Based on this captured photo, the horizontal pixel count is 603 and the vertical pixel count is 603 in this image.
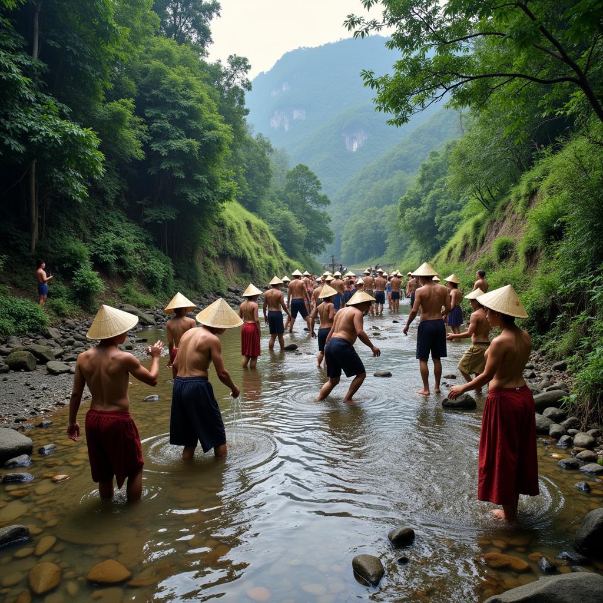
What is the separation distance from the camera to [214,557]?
3.36 metres

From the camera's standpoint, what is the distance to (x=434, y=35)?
765cm

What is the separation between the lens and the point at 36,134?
40.2ft

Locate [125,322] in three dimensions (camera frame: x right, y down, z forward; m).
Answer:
(-1.67, 0.20, 4.01)

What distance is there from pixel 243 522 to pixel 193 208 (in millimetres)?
23841

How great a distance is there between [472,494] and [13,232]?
1630cm

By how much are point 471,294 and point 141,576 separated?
6103mm

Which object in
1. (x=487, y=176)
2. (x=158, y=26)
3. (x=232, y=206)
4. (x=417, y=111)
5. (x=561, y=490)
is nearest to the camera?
(x=561, y=490)

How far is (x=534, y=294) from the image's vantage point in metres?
9.53

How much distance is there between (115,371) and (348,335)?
14.0 feet

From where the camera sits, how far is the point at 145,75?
24.4m

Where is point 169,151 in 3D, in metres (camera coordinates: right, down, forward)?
(-7.31, -8.36, 23.45)

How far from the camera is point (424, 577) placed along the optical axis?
3.09 m

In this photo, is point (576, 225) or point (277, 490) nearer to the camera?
point (277, 490)

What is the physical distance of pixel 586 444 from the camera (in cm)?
512

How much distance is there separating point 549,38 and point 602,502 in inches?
231

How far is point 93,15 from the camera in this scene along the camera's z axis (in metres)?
15.3

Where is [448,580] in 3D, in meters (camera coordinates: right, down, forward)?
(1.06, 2.01, 3.04)

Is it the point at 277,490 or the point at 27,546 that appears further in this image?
the point at 277,490

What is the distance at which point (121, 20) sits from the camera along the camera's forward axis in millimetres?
20750

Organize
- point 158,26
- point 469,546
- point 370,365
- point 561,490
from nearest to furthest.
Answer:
point 469,546 < point 561,490 < point 370,365 < point 158,26

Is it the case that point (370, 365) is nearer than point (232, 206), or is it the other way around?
point (370, 365)

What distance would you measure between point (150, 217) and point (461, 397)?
20552mm
